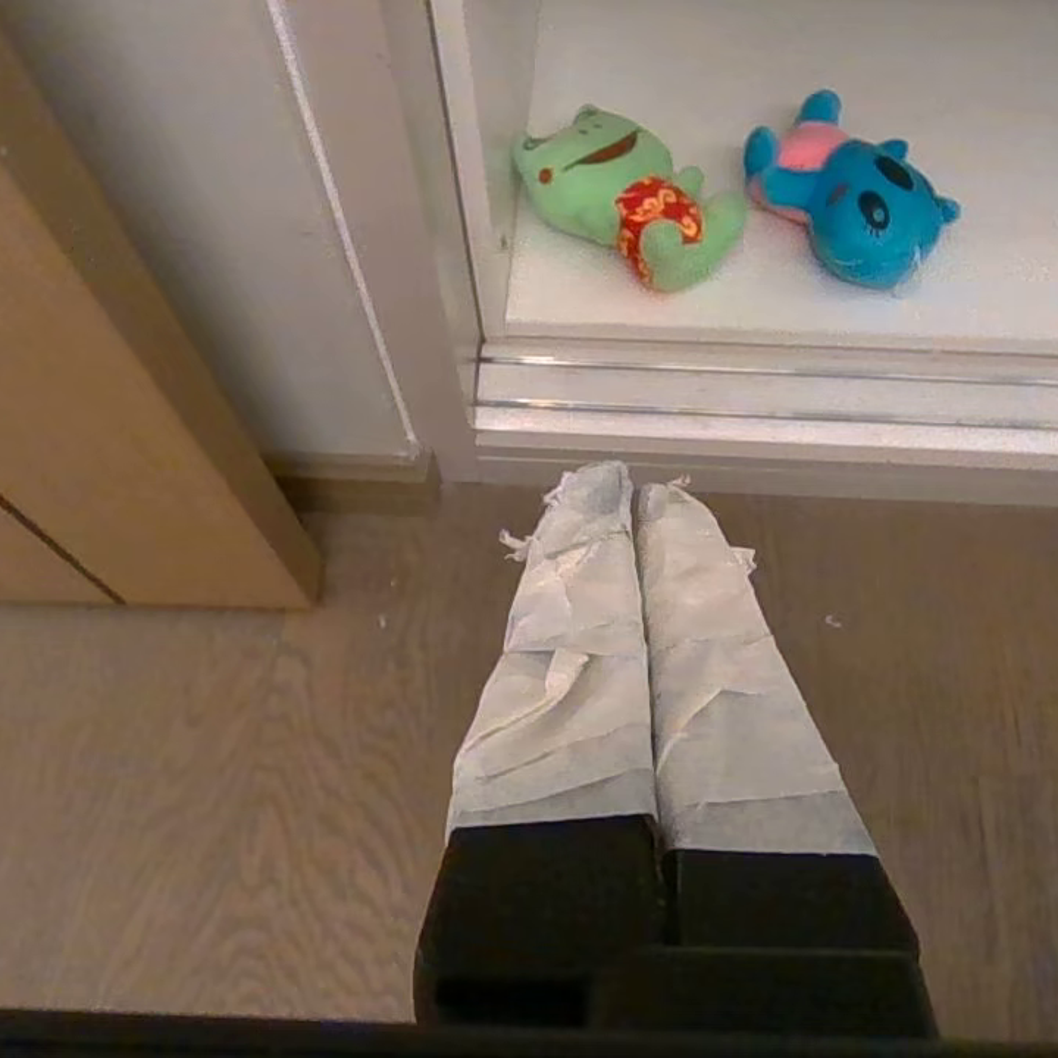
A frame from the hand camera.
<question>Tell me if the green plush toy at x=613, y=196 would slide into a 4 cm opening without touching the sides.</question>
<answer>No</answer>
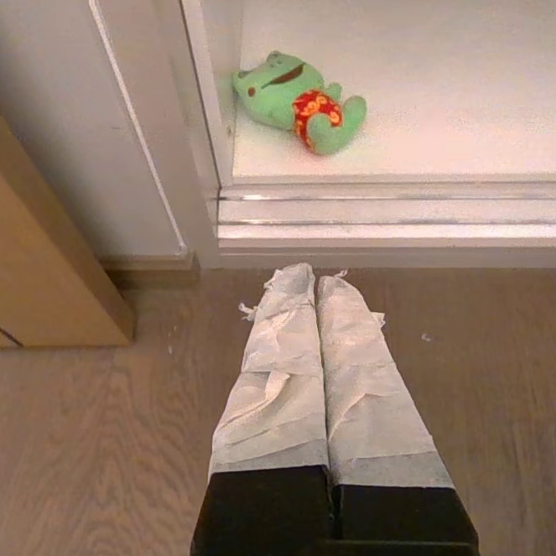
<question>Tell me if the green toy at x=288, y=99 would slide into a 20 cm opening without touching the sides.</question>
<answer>Yes</answer>
